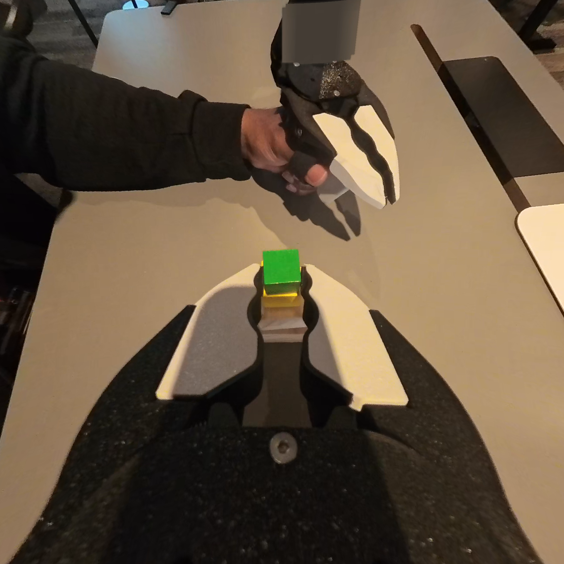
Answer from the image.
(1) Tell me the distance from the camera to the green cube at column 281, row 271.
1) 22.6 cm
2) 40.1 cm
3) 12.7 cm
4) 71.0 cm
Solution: 3
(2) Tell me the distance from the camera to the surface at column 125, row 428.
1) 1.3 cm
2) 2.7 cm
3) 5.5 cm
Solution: 3
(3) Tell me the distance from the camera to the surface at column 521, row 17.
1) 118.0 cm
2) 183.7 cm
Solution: 2
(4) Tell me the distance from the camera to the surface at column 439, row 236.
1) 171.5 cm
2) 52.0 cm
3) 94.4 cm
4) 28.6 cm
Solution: 4
